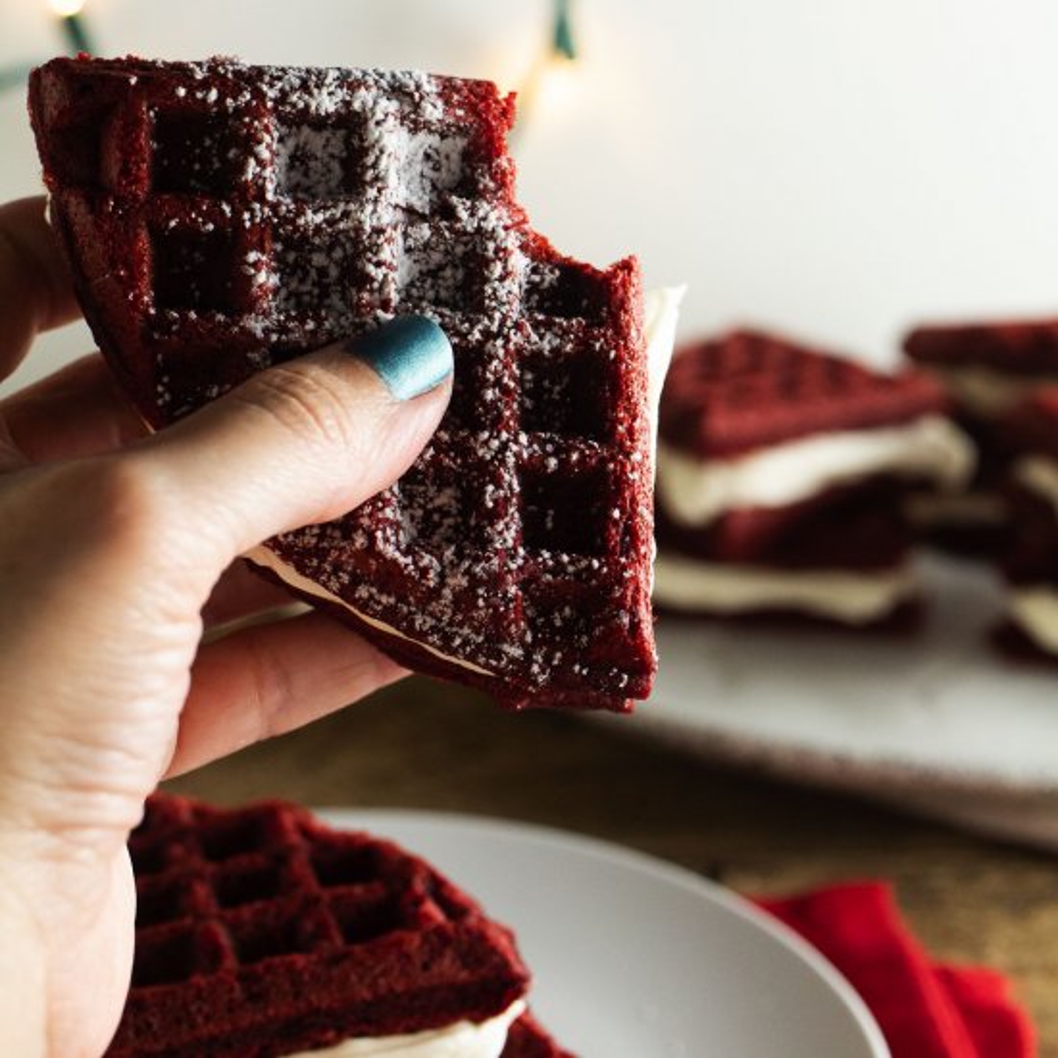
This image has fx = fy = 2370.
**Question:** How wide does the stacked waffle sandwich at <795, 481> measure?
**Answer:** Approx. 9.6cm

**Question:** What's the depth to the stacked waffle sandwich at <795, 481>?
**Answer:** Approx. 72.6cm

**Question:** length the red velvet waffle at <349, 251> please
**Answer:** Approx. 12.6cm

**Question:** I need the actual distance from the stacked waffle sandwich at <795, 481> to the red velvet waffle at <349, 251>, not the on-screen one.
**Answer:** Approx. 37.6cm

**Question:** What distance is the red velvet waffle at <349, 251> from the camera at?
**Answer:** Approx. 36.7cm

